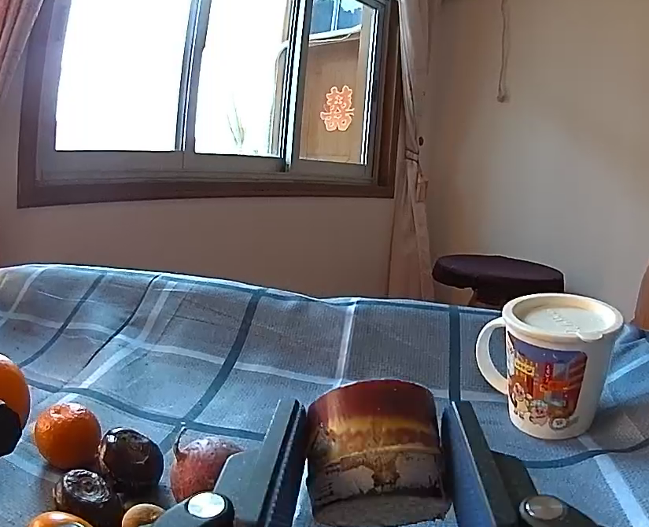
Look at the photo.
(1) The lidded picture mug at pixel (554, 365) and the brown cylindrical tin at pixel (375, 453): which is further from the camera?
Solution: The lidded picture mug.
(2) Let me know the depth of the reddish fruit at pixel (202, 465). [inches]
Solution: Around 8.7 inches.
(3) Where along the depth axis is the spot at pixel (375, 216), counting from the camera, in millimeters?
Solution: Around 2410 millimeters.
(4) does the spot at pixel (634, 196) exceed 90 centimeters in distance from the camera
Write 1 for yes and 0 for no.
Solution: 1
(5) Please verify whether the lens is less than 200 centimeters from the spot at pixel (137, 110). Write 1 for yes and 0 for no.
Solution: 1
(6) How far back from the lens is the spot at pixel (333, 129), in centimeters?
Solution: Around 230.4 centimeters.
